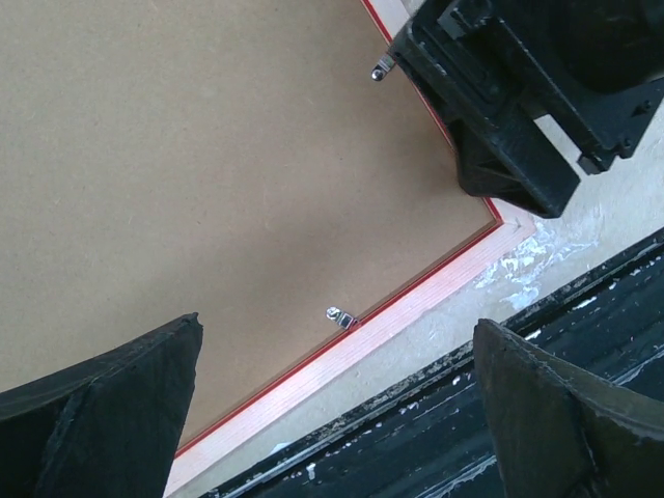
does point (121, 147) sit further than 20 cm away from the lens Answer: yep
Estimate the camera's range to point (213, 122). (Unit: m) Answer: Approximately 0.255 m.
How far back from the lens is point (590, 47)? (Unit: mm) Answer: That's 139 mm.
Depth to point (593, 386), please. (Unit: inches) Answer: Looks like 3.4 in.
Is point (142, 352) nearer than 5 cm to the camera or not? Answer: nope
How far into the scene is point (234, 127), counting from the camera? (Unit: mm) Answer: Approximately 256 mm.
